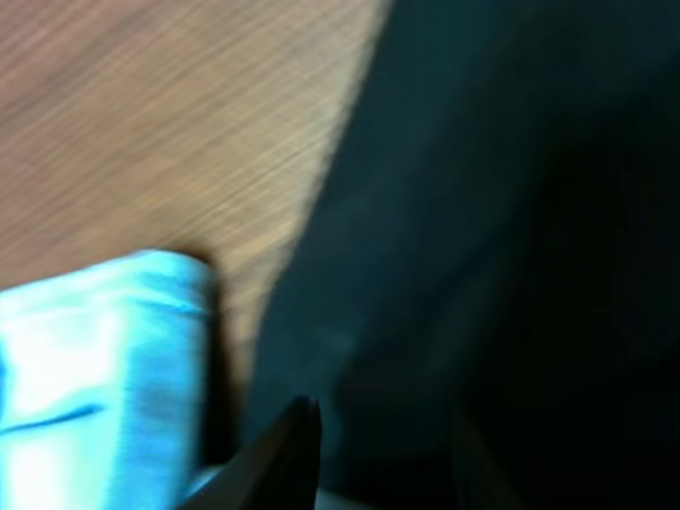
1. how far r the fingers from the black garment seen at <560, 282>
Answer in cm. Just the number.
6.2
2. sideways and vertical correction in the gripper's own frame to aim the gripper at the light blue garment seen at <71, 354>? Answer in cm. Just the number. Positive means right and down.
-10.8, 2.6
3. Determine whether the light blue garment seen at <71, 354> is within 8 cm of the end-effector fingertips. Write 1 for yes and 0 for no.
0
